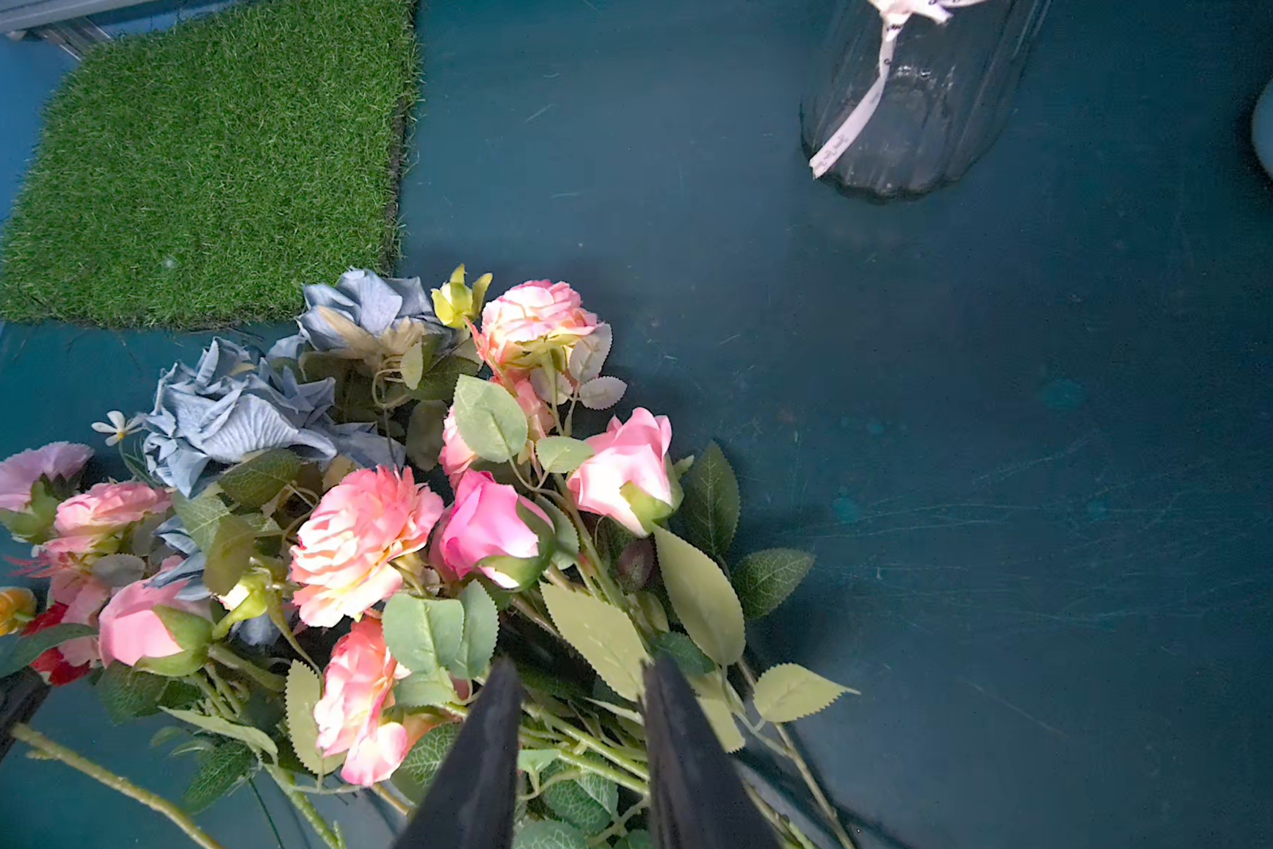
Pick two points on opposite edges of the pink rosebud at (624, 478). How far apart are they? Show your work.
Real size: about 5.5 cm
Opposite edges: (608, 515), (654, 416)
Apparent size = sqrt((654 - 608)^2 + (515 - 416)^2) = 109 px
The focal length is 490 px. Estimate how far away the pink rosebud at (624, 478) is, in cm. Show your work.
Depth = focal length * real size / apparent size = 490 * 5.5 / 109 = 24.7 cm
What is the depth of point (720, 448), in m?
0.294
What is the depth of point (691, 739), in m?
0.077
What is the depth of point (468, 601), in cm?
23.9
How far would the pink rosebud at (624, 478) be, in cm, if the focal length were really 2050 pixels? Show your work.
Depth = focal length * real size / apparent size = 2050 * 5.5 / 109 = 103.4 cm
